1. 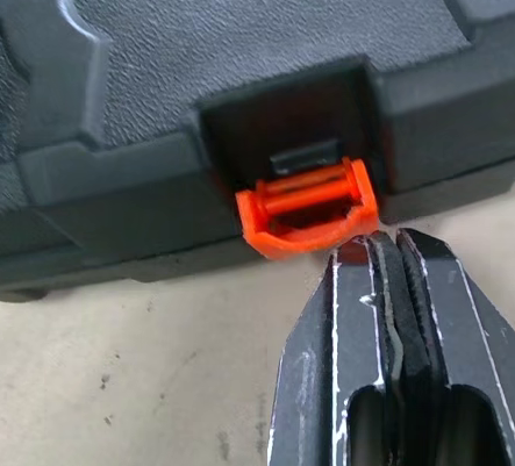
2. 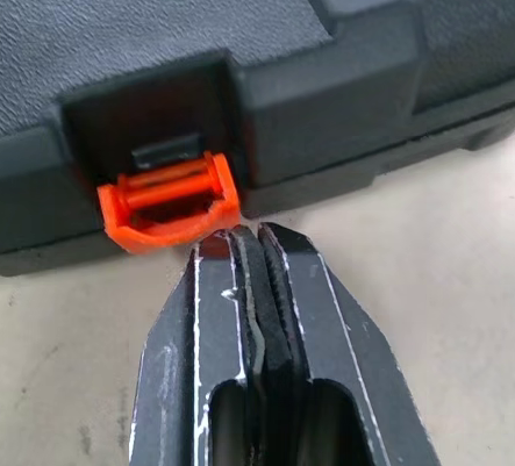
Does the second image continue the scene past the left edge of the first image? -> no
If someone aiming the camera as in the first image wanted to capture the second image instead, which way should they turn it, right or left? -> right
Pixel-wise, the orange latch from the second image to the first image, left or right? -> right
